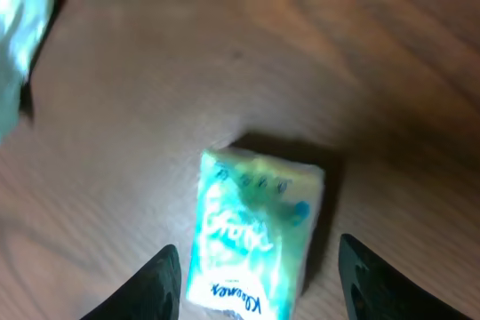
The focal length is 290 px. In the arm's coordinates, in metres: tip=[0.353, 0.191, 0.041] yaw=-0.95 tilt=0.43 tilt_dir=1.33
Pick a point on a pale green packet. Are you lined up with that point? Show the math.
Pale green packet: pixel (260, 190)
Going straight down, the gripper lands at: (264, 242)
Gap right in the image: about -0.003 m
Gap up in the image: about 0.020 m
Image right, in the arm's axes = (cos(yaw), sin(yaw)) = (cos(-0.95), sin(-0.95)) = (0.582, -0.813)
Image up, in the arm's axes = (-sin(yaw), cos(yaw)) = (0.813, 0.582)
Move = gap right * image right + gap up * image up = -0.003 * (0.582, -0.813) + 0.020 * (0.813, 0.582) = (0.015, 0.014) m
Goal = tip + move = (0.353, 0.191) + (0.015, 0.014) = (0.368, 0.205) m
Distance to move = sqrt(0.015^2 + 0.014^2) = 0.021 m
Lined up (within 0.02 m)? 0.021 >= 0.02, so no
